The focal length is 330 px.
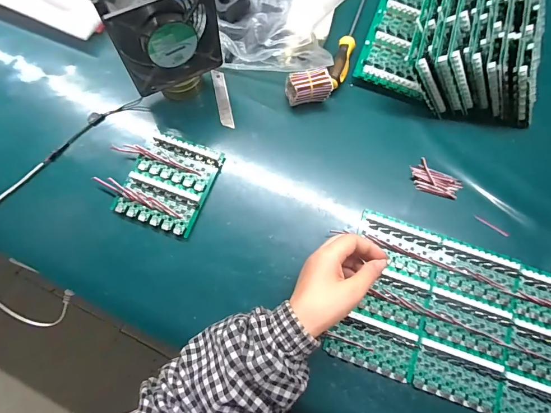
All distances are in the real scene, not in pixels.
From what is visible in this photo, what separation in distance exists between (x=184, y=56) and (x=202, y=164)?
13.2cm

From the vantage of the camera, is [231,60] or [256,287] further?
[231,60]

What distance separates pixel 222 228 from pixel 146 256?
0.100 m

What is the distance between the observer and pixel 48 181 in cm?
43.7

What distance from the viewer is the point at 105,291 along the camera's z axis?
39.3 centimetres

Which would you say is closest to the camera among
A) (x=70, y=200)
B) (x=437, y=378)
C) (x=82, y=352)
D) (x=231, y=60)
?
(x=437, y=378)

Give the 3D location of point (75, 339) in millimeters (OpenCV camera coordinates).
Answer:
(-698, 466, 1116)

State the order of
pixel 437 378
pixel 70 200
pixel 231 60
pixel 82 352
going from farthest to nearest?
pixel 82 352
pixel 231 60
pixel 70 200
pixel 437 378

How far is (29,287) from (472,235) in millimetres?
622

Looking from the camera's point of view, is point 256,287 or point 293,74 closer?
point 256,287

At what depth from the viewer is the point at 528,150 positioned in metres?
0.477

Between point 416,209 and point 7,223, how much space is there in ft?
1.740

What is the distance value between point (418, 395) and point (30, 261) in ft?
1.604

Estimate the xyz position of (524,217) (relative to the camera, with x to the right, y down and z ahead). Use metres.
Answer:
(0.328, 0.016, 0.444)

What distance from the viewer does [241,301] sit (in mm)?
395

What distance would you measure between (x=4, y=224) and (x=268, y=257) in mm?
332

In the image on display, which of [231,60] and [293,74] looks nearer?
[293,74]

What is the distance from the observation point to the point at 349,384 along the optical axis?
14.61 inches

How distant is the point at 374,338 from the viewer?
0.387 meters

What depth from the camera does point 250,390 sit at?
1.027ft

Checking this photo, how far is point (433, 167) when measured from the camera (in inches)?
18.43

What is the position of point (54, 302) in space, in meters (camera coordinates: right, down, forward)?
(-0.338, 0.147, 0.493)

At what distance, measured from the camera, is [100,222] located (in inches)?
16.43
